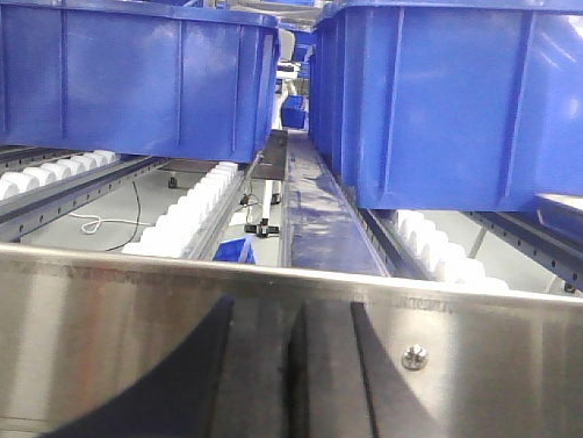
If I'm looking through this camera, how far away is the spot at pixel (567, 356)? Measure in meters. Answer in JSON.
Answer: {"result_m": 0.207}
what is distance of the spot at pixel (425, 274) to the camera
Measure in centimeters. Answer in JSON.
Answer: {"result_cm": 35.7}
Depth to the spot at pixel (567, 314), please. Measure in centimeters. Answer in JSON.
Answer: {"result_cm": 20.6}
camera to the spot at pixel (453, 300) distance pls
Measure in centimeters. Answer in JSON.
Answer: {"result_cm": 20.4}
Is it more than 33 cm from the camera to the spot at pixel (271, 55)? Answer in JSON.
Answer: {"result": true}
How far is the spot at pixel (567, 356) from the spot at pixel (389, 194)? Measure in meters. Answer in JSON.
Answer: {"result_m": 0.281}
